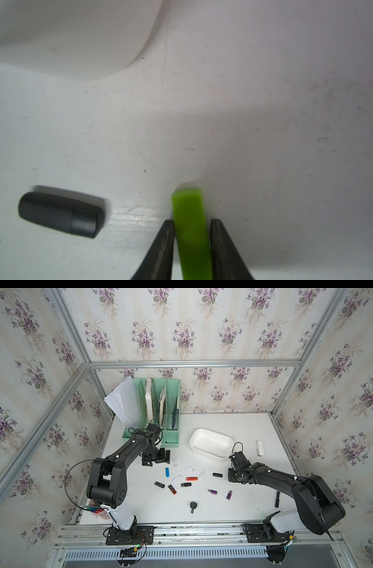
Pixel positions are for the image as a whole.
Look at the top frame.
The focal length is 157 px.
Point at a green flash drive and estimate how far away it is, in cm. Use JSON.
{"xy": [189, 205], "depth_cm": 8.6}
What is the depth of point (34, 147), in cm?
9.7
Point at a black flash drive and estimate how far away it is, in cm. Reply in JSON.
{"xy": [58, 213], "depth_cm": 9.3}
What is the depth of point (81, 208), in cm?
9.3
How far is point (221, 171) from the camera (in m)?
0.09
